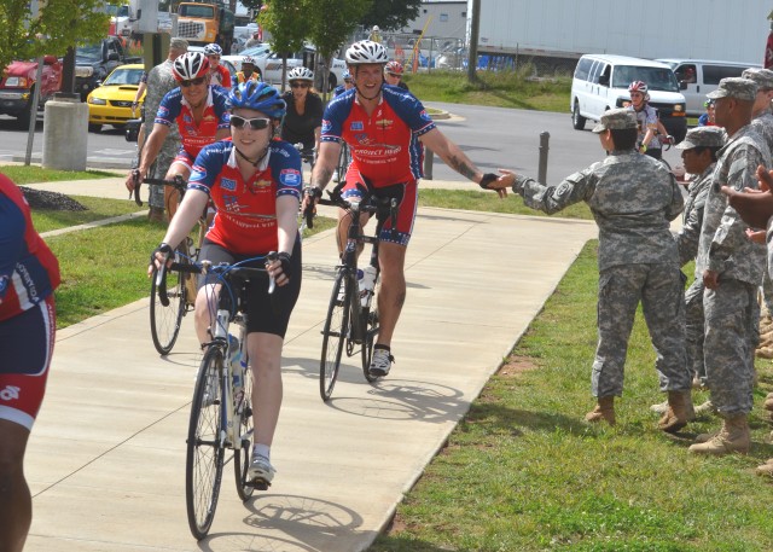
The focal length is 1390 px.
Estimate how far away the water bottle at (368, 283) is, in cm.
918.8
